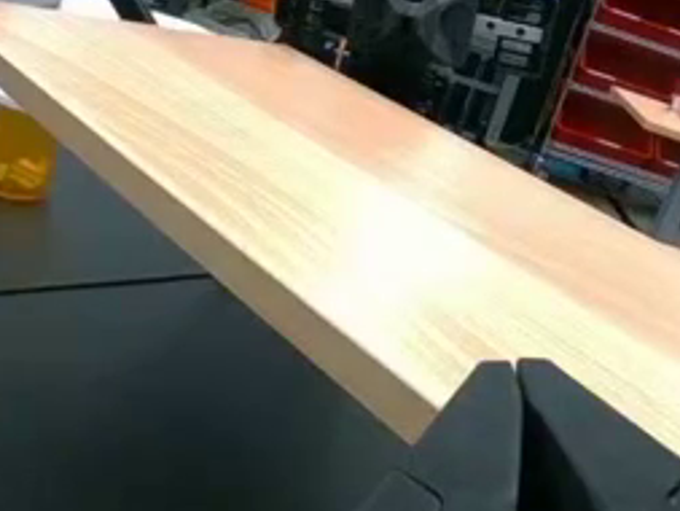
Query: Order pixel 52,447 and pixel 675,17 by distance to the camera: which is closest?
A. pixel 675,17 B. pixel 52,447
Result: B.
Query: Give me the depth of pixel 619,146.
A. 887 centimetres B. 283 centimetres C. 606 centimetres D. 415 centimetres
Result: D.
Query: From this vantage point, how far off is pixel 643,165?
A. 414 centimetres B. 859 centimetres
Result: A.
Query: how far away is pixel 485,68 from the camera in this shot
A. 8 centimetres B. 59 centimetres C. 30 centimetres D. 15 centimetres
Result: B.
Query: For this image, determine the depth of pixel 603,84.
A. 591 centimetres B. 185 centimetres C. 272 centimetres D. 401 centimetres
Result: D.
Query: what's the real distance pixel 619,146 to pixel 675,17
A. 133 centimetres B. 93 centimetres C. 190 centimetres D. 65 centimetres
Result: D.
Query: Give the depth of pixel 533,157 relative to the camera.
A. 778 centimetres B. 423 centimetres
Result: B.
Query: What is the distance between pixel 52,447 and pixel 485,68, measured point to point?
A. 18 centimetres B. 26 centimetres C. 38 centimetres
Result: C.
